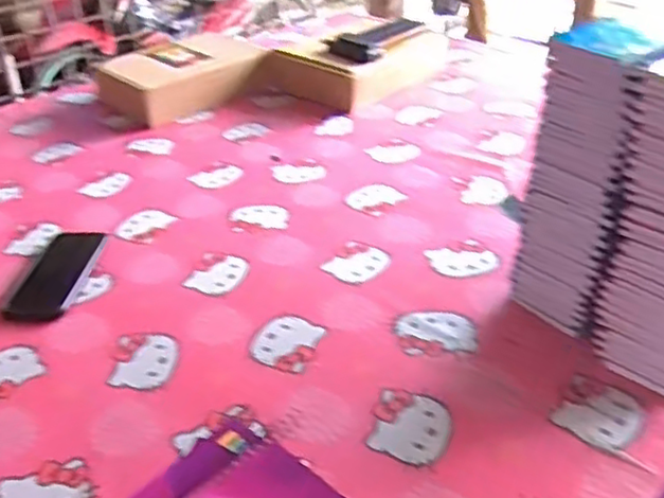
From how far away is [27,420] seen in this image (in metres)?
0.644

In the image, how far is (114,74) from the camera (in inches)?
47.29

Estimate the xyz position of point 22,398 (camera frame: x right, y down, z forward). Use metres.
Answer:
(-0.300, 0.145, 0.673)

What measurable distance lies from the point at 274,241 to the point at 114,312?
0.221m

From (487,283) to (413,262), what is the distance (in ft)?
0.302

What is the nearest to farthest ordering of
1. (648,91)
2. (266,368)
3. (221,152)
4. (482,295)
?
(648,91), (266,368), (482,295), (221,152)

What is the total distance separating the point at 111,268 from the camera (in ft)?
2.778

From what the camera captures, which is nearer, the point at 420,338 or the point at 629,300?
the point at 629,300

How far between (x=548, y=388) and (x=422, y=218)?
324 millimetres

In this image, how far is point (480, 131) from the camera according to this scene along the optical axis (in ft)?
3.715

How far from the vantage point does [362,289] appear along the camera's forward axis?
798mm

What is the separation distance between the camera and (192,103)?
1253mm

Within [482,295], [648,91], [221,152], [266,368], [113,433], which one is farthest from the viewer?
[221,152]

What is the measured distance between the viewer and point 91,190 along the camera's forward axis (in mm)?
1015

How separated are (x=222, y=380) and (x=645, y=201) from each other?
41.4 centimetres

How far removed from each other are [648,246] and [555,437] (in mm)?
181

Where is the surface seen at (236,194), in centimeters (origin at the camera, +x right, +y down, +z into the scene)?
(-13.7, -7.8, 100.4)

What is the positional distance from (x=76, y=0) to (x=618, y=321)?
127.4cm

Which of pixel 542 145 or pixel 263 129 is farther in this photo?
pixel 263 129

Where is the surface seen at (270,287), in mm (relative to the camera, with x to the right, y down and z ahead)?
(-71, 44, 805)

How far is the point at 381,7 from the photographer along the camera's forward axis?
6.159 ft

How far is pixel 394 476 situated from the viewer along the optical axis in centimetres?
58.1

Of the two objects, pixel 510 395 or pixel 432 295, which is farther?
pixel 432 295
